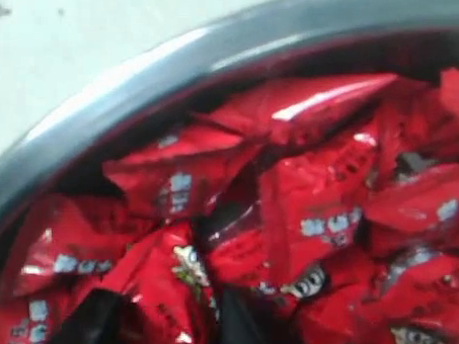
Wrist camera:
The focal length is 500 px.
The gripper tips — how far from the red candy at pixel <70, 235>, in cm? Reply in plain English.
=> From the fingertips, the distance to the red candy at pixel <70, 235> comes to 3.5 centimetres.
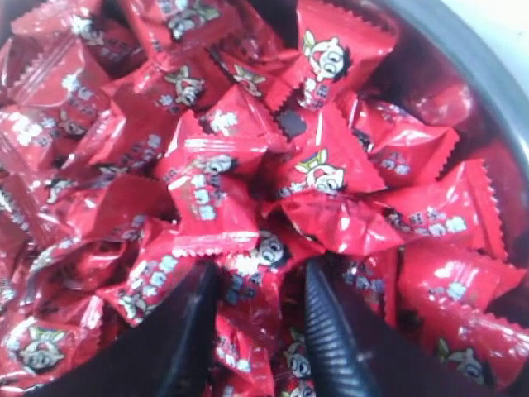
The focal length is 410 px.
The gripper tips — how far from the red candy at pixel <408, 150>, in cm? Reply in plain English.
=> From the fingertips, the distance to the red candy at pixel <408, 150> comes to 6.0 centimetres.
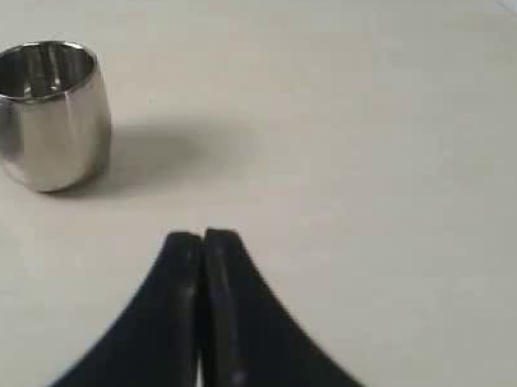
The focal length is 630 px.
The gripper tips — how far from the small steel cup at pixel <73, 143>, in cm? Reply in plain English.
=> From the fingertips, the distance to the small steel cup at pixel <73, 143> comes to 25.7 centimetres.
